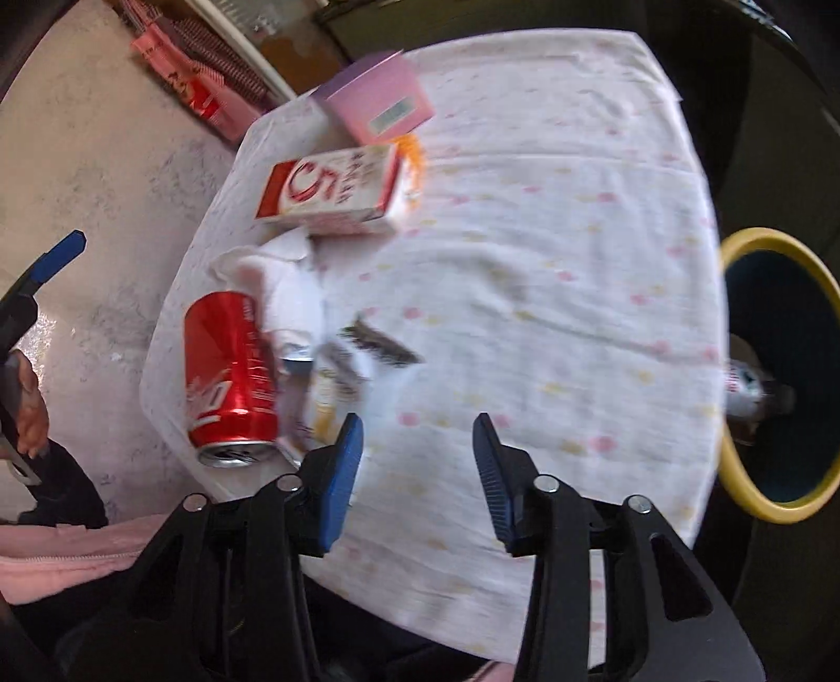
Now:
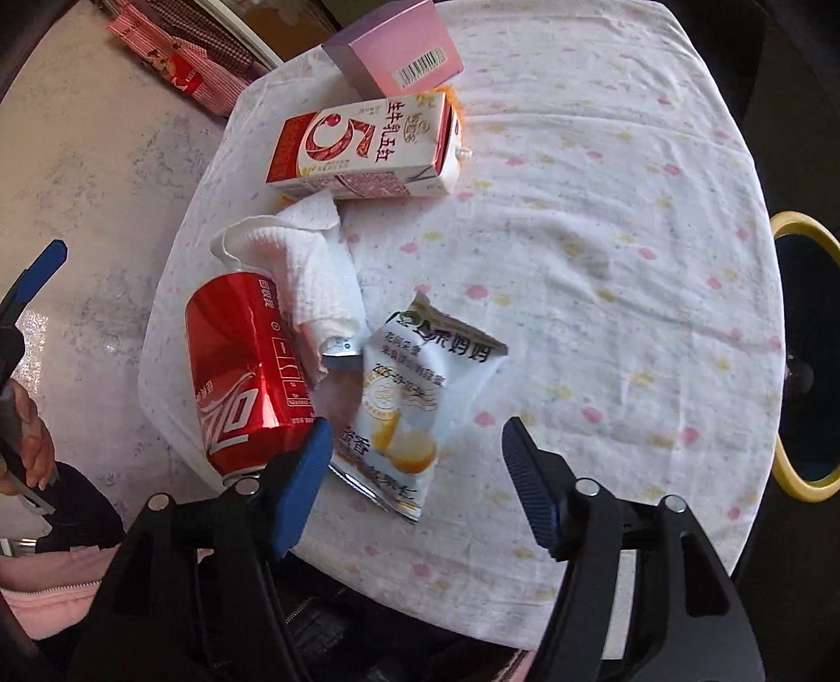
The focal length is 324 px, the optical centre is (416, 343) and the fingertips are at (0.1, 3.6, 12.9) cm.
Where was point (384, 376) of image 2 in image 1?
[326, 377]
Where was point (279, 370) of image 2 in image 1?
[249, 369]
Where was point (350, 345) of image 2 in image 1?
[306, 353]
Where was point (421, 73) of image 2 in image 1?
[392, 122]
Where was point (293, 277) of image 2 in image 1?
[265, 296]
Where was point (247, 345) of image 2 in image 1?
[227, 349]
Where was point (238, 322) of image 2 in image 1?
[223, 331]
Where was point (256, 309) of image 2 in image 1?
[237, 321]
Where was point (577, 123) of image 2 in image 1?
[521, 161]
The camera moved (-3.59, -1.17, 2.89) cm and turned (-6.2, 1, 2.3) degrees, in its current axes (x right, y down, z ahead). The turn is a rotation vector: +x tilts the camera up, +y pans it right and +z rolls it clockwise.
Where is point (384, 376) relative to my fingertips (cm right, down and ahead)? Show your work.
In image 1: (326, 377)
Lens distortion: small
Without the rotation = (326, 377) rotated by (6.2, -1, -2.3) degrees = (321, 346)
Shift in x = 321 − 384 = -63 px
Pixels from centre = 321 − 416 = -95 px
Depth = (focal length × move right − pixels from centre × move ahead) ÷ shift = (324 × (-3.59) − (-95) × 2.89) ÷ (-63) = (-1163.16 − (-274.55)) ÷ (-63) = -888.61 ÷ (-63) = 14.1 cm
Right of the camera = (x − centre x) × depth ÷ focal length = (384 − 416) × 14.1 ÷ 324 = -1.4 cm
Down from the camera = (y − centre y) × depth ÷ focal length = (376 − 343) × 14.1 ÷ 324 = 1.4 cm
From the fingertips = (right, down, depth) − fingertips = (-1.4, 1.4, 14.1) − (0.1, 3.6, 12.9) = (-1.5, -2.2, 1.2) cm
If I closed now, would that point be between the fingertips? no
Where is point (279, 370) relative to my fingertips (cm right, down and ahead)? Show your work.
In image 1: (249, 369)
Lens distortion: too large to triangulate
Depth ≈ 14.1 cm
Right of the camera ≈ -6.4 cm
Down from the camera ≈ 1.3 cm
From the fingertips = (right, down, depth) − fingertips = (-6.4, 1.3, 14.1) − (0.1, 3.6, 12.9) = (-6.5, -2.3, 1.2) cm
If I closed now, would that point be between the fingertips? no
